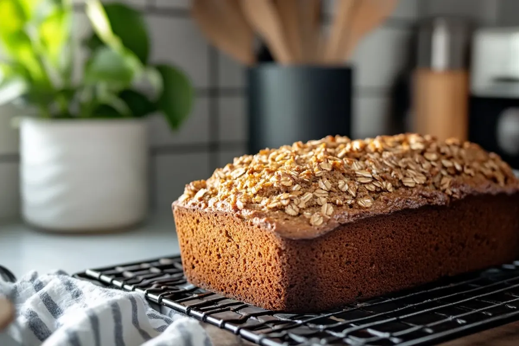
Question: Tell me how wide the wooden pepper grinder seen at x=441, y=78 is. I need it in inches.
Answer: Around 2.8 inches.

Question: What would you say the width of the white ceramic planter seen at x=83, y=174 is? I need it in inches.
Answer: Around 5.3 inches.

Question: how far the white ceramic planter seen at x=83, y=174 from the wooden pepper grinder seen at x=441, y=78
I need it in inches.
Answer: Around 20.6 inches.

